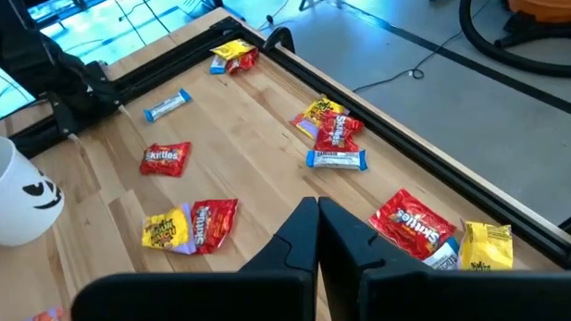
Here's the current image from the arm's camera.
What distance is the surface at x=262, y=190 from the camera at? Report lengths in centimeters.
46.0 cm
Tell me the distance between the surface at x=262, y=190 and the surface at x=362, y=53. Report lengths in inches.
68.9 in
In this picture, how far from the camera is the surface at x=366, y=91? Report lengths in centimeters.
174.5 cm
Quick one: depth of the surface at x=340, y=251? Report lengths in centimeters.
7.3 cm
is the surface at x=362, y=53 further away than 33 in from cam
yes
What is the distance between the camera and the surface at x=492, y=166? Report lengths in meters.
1.337 m
